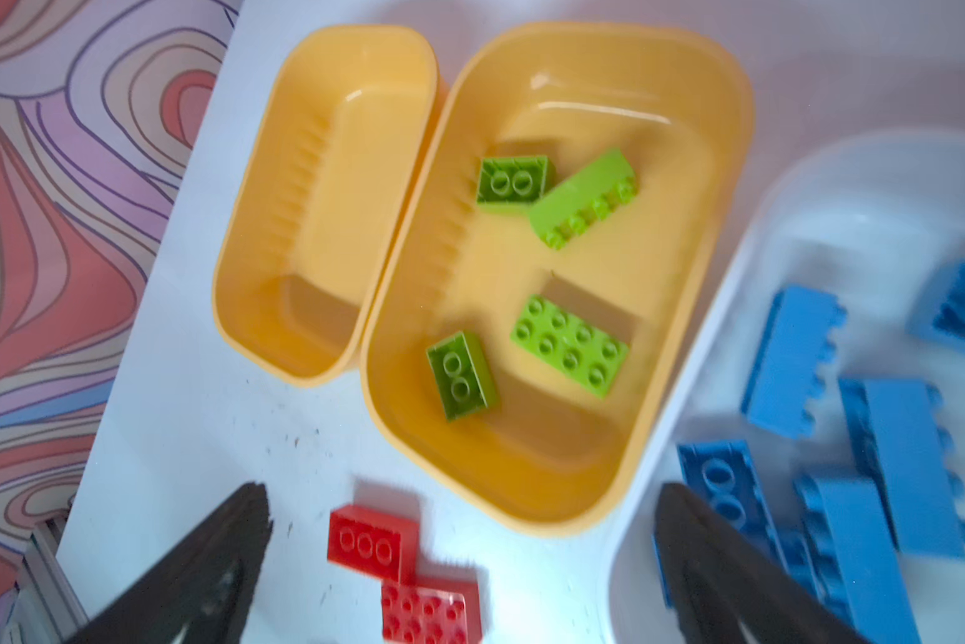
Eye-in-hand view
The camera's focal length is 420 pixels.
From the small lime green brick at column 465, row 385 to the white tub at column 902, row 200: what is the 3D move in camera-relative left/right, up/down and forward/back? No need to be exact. right 8 in, then up 4 in, then back 4 in
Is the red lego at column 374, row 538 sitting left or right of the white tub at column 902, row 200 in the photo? left
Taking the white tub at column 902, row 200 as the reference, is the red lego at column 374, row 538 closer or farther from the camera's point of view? farther
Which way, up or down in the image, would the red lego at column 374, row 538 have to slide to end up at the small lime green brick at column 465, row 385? up
